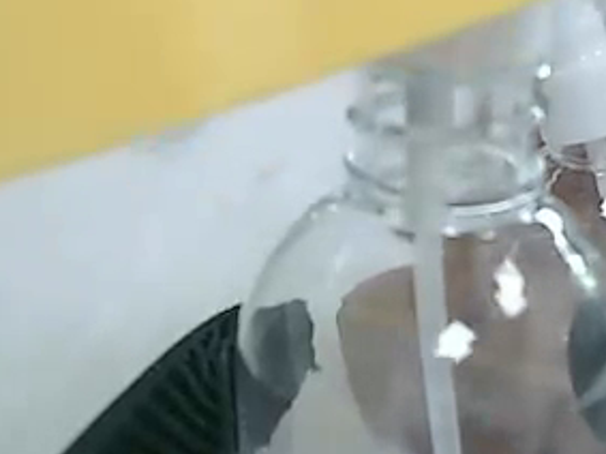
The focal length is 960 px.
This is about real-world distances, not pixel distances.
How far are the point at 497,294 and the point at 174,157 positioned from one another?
41.7cm

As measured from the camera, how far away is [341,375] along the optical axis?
0.102 metres

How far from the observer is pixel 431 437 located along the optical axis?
10.0 cm

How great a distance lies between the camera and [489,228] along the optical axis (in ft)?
0.323

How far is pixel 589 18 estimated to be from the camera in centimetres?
21.3

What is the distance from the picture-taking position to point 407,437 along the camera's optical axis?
10.1 cm

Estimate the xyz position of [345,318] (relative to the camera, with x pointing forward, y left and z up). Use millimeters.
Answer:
(101, -4, -9)

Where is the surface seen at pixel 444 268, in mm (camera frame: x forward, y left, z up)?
(98, -14, -4)

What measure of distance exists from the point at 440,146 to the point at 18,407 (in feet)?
1.021

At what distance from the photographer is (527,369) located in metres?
0.098

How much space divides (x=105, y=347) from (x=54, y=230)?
0.307 feet

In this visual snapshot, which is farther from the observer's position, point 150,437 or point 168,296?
point 168,296

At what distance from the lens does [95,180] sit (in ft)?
1.627

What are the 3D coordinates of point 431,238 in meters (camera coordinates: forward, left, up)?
(0.098, -0.013, -0.001)

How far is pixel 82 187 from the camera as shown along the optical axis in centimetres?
49.4

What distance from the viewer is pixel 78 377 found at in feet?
1.265

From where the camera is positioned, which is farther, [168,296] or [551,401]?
[168,296]

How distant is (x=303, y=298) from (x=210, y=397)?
0.60 inches

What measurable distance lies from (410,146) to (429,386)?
0.025 meters

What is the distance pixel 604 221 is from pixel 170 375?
0.482 feet
